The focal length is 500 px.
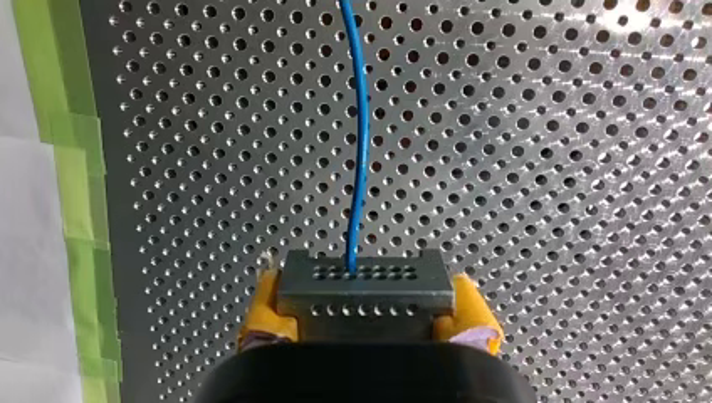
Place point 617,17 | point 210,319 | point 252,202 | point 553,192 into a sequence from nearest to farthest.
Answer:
point 617,17 < point 553,192 < point 252,202 < point 210,319

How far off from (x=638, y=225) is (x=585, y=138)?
0.081m

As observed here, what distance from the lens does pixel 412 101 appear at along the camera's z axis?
35.6 cm

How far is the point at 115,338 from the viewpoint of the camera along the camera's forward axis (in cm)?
47.0

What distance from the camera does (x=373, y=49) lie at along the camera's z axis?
34.4cm

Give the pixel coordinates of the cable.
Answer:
(360, 126)

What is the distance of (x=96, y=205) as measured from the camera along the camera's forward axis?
0.416 metres

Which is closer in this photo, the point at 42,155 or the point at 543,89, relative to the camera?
the point at 543,89

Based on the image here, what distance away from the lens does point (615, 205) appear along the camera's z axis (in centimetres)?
37.1

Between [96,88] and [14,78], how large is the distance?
65mm

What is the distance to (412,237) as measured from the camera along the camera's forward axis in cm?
39.8

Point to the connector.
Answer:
(365, 284)

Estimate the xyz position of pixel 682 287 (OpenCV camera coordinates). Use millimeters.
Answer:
(251, 56, 392)

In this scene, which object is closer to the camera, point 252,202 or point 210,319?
point 252,202

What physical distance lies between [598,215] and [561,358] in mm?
132

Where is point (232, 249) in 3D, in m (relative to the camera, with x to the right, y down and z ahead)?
(-0.104, 0.028, 0.419)

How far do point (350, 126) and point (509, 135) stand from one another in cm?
11.4

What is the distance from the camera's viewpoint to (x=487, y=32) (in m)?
0.333

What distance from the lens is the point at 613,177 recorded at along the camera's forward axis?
14.29 inches
